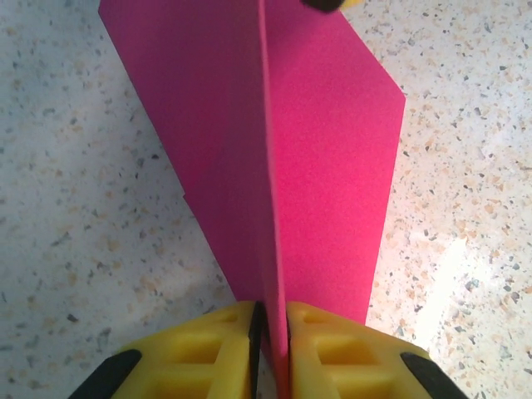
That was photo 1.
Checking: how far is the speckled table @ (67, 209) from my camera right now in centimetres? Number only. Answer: 11.2
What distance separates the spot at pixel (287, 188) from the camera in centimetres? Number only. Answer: 11.4
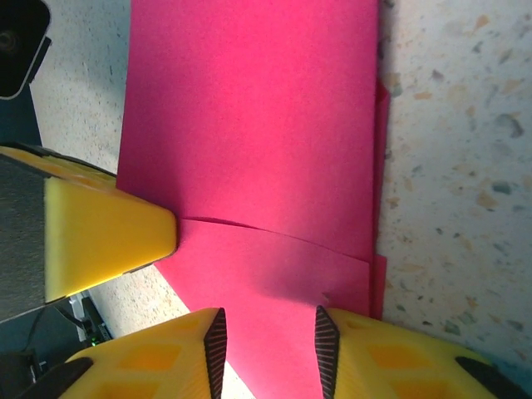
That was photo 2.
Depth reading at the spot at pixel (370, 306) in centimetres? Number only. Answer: 8.2
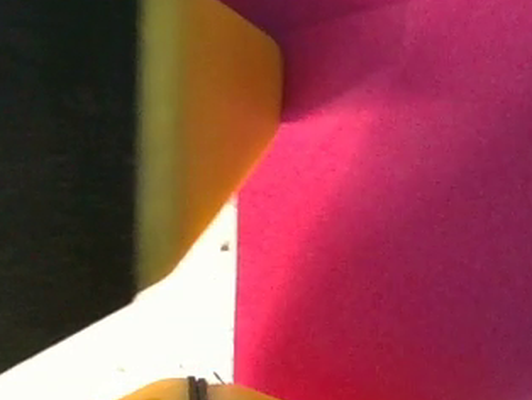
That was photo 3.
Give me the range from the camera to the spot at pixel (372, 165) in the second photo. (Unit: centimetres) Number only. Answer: 7.3
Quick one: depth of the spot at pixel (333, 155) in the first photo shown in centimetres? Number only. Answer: 11.9
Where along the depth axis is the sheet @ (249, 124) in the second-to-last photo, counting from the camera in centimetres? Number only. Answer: 9.8
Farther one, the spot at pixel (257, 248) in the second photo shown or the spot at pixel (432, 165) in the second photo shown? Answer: spot at pixel (257, 248) in the second photo shown
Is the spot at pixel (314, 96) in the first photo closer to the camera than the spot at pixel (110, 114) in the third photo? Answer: No
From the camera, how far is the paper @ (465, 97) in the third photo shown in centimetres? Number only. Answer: 8.6
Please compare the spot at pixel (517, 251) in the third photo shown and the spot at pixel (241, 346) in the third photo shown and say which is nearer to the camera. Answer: spot at pixel (517, 251) in the third photo shown
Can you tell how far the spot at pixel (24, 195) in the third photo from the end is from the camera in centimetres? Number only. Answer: 11.3
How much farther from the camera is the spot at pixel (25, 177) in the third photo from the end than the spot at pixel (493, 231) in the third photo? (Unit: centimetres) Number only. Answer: 2.6
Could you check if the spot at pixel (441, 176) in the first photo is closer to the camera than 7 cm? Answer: No
